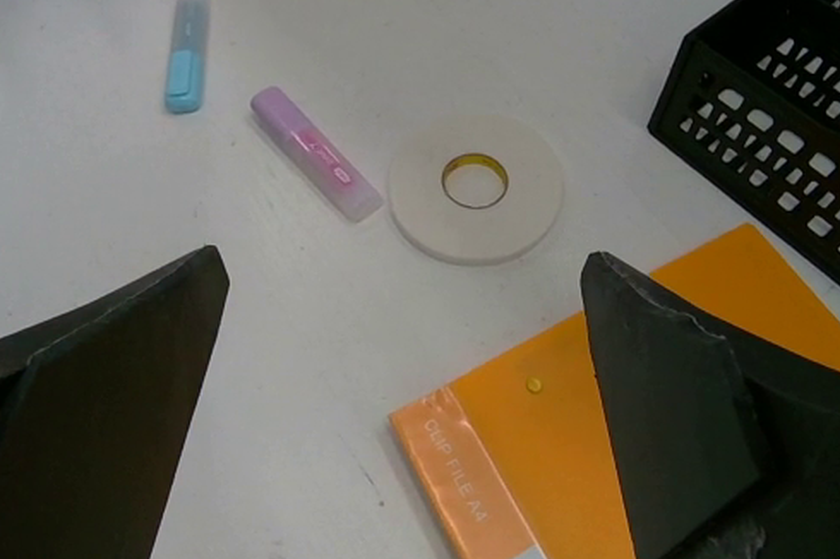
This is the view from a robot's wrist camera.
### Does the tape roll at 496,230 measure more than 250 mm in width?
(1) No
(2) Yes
(1) No

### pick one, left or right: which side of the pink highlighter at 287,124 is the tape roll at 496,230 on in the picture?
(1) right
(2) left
(1) right

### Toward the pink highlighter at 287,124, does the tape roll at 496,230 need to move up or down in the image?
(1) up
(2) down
(1) up

